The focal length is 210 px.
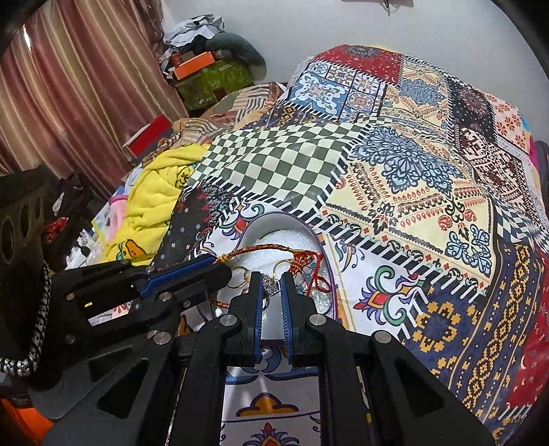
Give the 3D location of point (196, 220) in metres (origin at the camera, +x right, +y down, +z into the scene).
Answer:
(-0.083, -0.008, 0.240)

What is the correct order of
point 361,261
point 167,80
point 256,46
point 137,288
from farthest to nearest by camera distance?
point 167,80
point 256,46
point 361,261
point 137,288

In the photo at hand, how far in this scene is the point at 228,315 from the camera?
0.260 feet

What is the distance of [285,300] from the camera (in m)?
0.095

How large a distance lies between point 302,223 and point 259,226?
35 mm

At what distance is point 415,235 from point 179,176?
1.395 ft

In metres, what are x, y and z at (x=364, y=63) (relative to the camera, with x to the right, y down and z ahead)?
(0.259, -0.435, 0.395)

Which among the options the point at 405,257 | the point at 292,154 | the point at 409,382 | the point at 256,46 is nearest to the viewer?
the point at 409,382

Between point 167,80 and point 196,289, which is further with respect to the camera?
point 167,80

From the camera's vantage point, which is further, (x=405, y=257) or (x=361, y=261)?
(x=361, y=261)

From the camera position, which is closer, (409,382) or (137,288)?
(409,382)

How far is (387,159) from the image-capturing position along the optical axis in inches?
6.84

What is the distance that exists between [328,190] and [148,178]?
405 mm

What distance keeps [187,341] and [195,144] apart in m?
0.475

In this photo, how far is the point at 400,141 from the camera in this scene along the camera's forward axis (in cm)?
19.8

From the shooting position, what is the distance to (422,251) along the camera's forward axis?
12.9 centimetres

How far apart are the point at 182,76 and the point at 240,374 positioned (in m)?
1.586

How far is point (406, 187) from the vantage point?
0.158m

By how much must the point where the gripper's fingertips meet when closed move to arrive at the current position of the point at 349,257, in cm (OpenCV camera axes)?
(6.5, -1.2, 3.4)

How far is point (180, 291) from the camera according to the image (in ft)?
0.368

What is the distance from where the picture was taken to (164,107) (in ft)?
4.545

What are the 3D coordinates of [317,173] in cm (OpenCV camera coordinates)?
(5.0, -5.4, 20.3)

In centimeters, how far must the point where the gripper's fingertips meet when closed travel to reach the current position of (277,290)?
1.5

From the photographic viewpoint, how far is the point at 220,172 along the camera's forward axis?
0.237 meters

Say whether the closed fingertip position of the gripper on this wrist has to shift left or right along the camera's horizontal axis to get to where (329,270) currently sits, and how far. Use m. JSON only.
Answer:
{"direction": "right", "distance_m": 0.039}

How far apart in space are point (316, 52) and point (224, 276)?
151.0 cm

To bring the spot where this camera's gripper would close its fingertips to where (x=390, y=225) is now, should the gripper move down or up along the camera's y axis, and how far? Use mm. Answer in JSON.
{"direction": "up", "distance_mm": 38}
